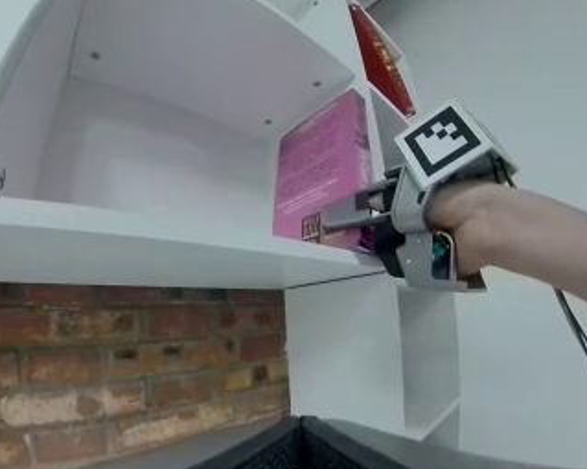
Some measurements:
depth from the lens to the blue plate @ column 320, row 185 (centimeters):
Not in view
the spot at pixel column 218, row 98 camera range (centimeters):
46
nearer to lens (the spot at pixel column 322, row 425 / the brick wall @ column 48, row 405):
spot at pixel column 322, row 425
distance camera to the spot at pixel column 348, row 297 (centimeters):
40
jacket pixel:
Not in view
